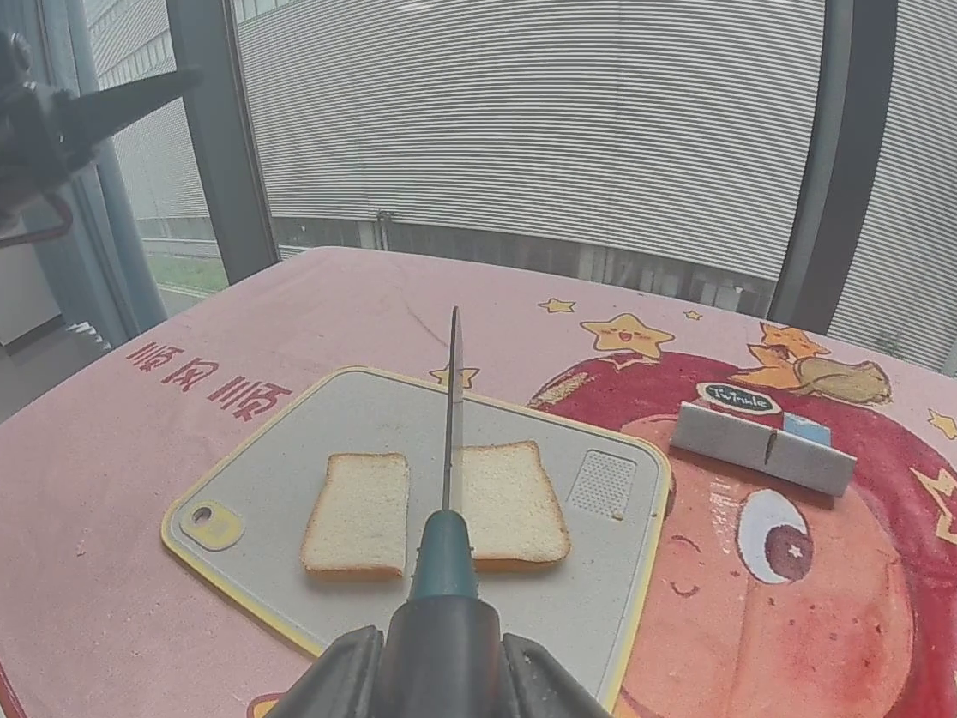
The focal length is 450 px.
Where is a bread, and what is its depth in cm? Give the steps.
Position in the image: (360, 517)
Edge pixels: (311, 515), (406, 517)
Span in the image = √((406 − 311)² + (517 − 515)²) = 95 px
True span ≈ 5.0 cm
Depth = focal length × true span / span in the image = 450 × 5.0 / 95 = 23.7 cm
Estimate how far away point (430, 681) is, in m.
0.064
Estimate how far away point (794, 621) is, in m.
0.171
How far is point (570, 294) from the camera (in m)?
0.471
